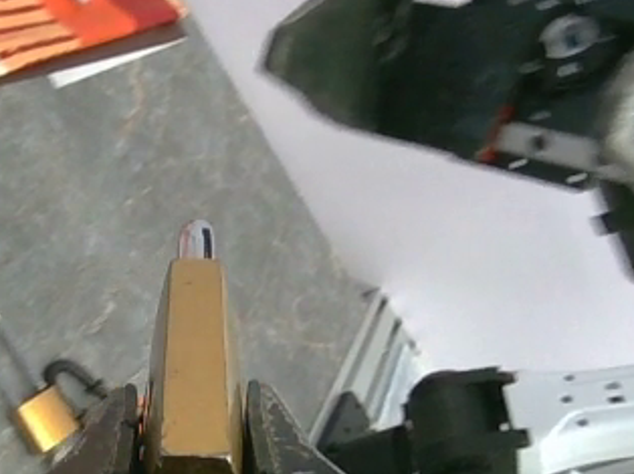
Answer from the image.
> Could you check if the point at [241, 111] is closer to the camera than 60 centimeters?
No.
> Please estimate how far the point at [269, 285] lies from the point at [269, 275]. Measure in centimeters. Digits only.
1.1
> Give the depth of the point at [91, 243] relative to the camera. Measure in centimeters. Digits only.
48.9
> how far away is the point at [79, 51] from the point at [326, 97]
Measure in centimeters. Digits only.
36.5
> What is the distance between the camera and the point at [326, 97]? Measure in centimeters. Digits only.
25.5
